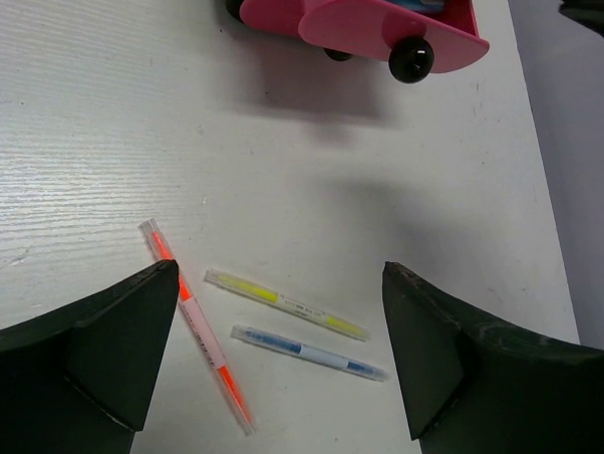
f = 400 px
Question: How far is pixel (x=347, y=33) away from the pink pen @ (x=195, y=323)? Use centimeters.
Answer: 20.6 centimeters

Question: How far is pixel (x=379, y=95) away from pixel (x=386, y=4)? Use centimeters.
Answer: 17.7 centimeters

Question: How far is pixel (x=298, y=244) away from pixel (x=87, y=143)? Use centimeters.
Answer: 16.0 centimeters

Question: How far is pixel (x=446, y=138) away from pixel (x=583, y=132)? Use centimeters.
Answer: 31.2 centimeters

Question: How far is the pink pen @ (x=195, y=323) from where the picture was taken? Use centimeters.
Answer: 24.4 centimeters

